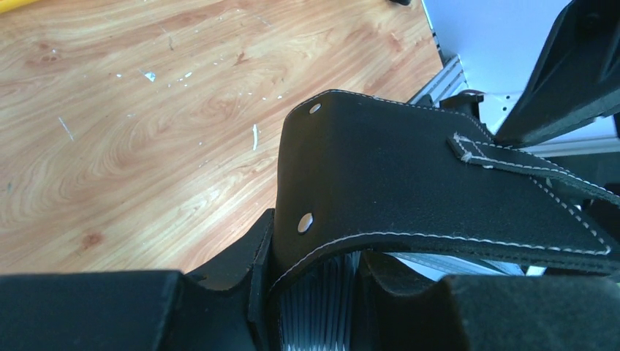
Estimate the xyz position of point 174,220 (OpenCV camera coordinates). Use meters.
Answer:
(-0.153, 0.045, 0.341)

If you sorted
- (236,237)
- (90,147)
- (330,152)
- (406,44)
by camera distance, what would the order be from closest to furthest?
(330,152)
(90,147)
(236,237)
(406,44)

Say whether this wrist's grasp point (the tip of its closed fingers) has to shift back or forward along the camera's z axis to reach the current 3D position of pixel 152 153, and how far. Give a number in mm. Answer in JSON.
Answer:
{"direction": "forward", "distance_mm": 180}

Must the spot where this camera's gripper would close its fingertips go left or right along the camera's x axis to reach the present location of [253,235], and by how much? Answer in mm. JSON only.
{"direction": "left", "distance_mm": 21}

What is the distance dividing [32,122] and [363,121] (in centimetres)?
29.7

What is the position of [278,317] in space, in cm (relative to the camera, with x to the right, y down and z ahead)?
(-1.1, 4.3, 9.8)

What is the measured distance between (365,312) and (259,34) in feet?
1.374

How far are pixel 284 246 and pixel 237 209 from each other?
0.304 meters

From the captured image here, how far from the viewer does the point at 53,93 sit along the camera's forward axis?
27.8 centimetres

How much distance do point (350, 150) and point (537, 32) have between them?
0.813 meters

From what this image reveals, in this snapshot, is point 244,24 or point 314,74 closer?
point 244,24

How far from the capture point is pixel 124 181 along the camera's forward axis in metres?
0.312

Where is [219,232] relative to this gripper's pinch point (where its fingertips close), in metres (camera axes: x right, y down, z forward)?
(-0.113, 0.046, 0.225)

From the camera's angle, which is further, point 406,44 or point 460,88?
point 460,88

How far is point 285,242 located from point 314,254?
0.015m

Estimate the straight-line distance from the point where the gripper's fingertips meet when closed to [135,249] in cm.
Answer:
25.1

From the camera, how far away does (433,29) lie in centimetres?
79.7

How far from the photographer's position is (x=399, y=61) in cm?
63.8

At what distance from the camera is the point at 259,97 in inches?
16.43

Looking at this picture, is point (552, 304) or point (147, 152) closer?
point (552, 304)

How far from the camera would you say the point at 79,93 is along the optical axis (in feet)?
0.953

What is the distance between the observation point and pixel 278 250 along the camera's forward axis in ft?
0.333

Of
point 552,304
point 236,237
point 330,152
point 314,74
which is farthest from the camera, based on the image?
point 314,74

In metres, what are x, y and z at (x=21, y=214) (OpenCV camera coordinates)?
(-0.246, 0.030, 0.261)

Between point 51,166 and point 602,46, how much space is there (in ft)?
1.248

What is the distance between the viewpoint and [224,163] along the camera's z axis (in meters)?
0.382

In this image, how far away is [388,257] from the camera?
93 millimetres
